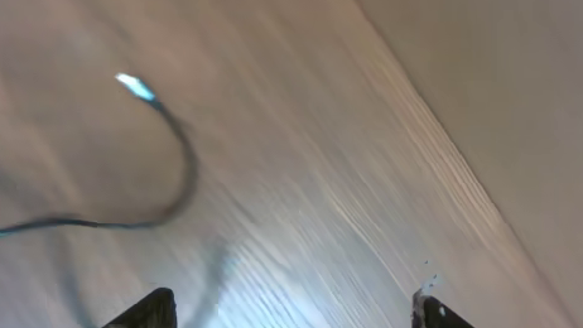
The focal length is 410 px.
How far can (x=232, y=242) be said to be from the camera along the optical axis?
0.413 meters

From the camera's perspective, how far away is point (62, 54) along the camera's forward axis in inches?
15.83

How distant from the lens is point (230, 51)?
44.9 centimetres

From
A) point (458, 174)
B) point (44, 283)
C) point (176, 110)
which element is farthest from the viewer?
point (458, 174)

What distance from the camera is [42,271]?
1.194ft

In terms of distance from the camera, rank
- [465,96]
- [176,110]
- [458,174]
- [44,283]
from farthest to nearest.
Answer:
1. [458,174]
2. [465,96]
3. [176,110]
4. [44,283]

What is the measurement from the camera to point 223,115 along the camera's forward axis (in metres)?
0.434

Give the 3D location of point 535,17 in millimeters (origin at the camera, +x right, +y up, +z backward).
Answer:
(207, 124, -340)

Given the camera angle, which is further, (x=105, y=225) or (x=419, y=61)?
(x=419, y=61)

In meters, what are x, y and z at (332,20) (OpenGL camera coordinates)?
(0.049, 0.171, -0.490)

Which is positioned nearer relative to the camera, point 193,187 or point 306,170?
point 193,187

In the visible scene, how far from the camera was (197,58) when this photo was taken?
438mm

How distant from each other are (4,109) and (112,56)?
0.356 ft

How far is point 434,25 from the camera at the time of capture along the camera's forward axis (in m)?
0.432

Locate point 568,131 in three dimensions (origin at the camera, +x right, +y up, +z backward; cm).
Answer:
(25.7, 3.0, -37.1)

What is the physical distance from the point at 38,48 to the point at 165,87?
0.400 feet

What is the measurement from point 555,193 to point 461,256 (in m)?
0.125

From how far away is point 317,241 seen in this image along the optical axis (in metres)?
0.436

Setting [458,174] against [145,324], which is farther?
[458,174]

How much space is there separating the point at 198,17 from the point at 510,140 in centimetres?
36.0

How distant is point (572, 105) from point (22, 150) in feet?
1.631

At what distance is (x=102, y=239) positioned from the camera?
382 millimetres

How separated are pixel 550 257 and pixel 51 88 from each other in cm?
57.3
